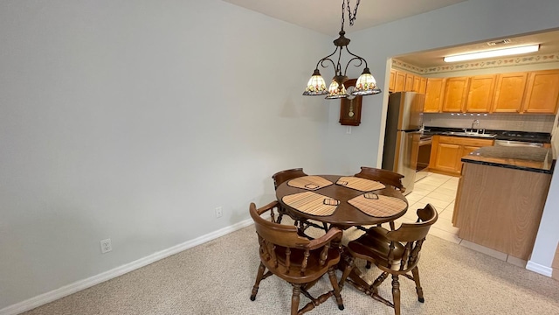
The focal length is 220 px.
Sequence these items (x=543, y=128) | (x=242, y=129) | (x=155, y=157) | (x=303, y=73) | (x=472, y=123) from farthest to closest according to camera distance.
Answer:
(x=472, y=123) > (x=543, y=128) > (x=303, y=73) > (x=242, y=129) > (x=155, y=157)

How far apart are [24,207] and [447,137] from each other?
21.1 ft

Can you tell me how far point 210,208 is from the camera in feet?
8.11

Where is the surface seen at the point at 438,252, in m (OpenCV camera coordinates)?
(1.65, 0.98, 2.32)

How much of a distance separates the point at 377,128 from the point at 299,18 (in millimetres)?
1713

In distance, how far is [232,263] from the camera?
6.89ft

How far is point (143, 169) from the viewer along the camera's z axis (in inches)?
77.8

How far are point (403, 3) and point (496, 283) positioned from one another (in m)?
2.67

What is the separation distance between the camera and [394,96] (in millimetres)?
3529

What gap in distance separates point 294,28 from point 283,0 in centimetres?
68

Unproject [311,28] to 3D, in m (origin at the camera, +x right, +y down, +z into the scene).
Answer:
(0.43, -1.72, 2.99)

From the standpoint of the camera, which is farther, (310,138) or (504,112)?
(504,112)

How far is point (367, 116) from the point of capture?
10.3ft

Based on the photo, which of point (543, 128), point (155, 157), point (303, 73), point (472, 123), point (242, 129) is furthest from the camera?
point (472, 123)

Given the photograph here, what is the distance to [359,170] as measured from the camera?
3361mm

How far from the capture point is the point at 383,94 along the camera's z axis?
2941mm

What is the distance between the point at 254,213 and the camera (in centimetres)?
137

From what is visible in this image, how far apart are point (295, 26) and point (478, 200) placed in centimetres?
290

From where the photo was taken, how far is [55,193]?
63.7 inches

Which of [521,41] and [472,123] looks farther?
[472,123]

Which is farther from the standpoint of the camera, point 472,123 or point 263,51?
point 472,123

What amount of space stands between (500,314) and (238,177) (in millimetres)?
2467

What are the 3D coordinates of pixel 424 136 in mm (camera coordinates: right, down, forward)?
(3101, -438, 4789)
